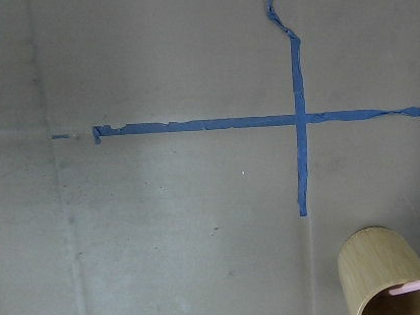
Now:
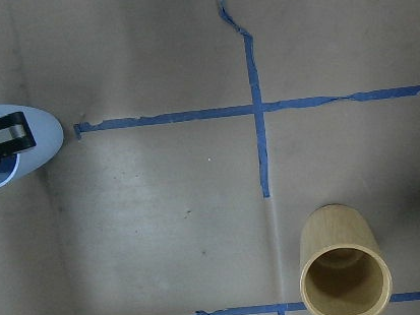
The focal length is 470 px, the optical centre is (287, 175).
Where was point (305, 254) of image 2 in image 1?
[356, 285]
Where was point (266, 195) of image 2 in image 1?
[303, 214]
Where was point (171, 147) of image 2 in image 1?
[201, 157]
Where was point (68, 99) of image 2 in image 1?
[88, 98]
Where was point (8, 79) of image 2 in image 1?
[19, 73]
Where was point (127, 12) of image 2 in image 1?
[161, 5]
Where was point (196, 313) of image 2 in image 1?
out of view
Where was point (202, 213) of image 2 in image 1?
[231, 231]
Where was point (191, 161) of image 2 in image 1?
[223, 173]
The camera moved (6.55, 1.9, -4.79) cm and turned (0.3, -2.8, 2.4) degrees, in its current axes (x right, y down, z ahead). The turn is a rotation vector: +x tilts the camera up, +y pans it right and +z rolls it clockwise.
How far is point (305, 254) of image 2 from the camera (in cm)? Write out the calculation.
In image 1: (356, 285)
Lens distortion: small
Without the rotation = (356, 285) rotated by (-0.3, 2.8, -2.4) degrees = (384, 285)
Disparity in x = 384 − 305 = 79 px
Pixels from centre = 384 − 287 = 97 px
Depth = (focal length × move right − pixels from centre × move ahead) / disparity = (470 × 6.55 − 97 × (-4.79)) / 79 = (3078.5 − (-464.63)) / 79 = 3543.13 / 79 = 44.8 cm
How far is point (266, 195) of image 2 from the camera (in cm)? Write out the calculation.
In image 1: (303, 214)
Lens distortion: small
Without the rotation = (303, 214) rotated by (-0.3, 2.8, -2.4) degrees = (328, 215)
Disparity in x = 328 − 266 = 62 px
Pixels from centre = 328 − 287 = 41 px
Depth = (focal length × move right − pixels from centre × move ahead) / disparity = (470 × 6.55 − 41 × (-4.79)) / 62 = (3078.5 − (-196.39)) / 62 = 3274.89 / 62 = 52.8 cm
